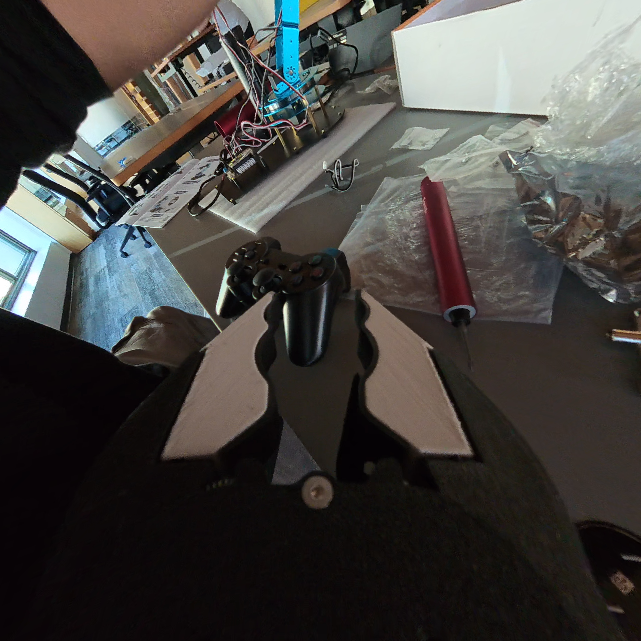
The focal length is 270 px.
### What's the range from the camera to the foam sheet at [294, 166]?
~45 cm.

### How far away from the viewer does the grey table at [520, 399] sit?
~14 cm.

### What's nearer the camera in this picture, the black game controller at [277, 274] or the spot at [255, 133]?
The black game controller at [277, 274].

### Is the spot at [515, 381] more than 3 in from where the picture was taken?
Yes.

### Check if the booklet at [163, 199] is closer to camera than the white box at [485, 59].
No.

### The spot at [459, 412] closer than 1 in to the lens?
No.

